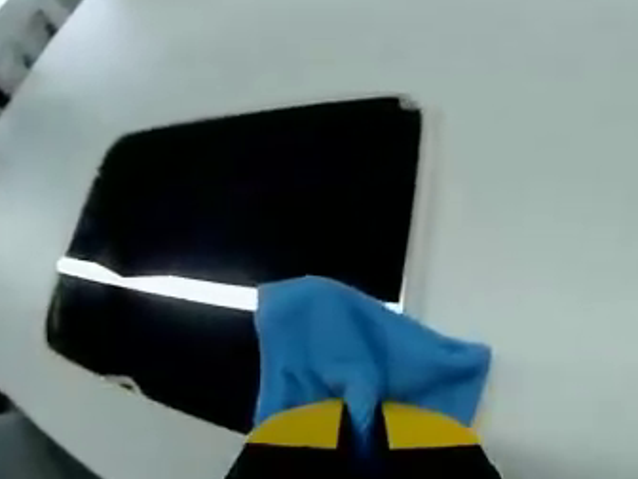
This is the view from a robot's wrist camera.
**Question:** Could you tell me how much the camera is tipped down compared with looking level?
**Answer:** Roughly 57°

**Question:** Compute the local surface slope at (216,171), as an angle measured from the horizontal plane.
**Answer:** Roughly 1°

